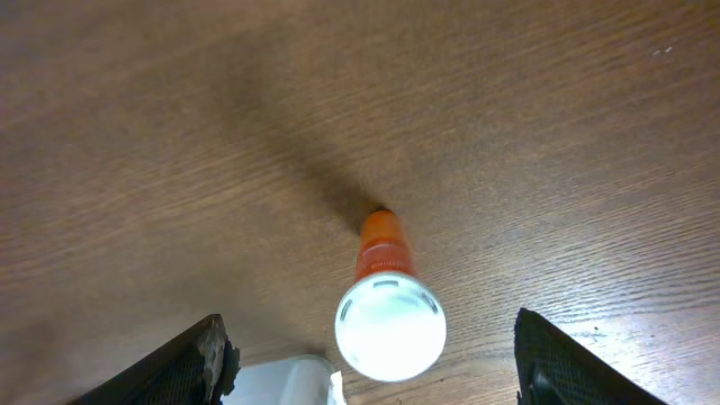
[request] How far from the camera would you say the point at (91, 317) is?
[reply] 27.1 cm
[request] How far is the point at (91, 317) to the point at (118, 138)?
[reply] 13.7 cm
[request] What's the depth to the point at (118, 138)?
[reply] 24.9 cm
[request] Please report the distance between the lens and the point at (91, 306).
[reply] 26.9 cm
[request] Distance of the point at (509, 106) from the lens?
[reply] 23.0 cm
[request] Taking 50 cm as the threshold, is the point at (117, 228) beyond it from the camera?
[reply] No
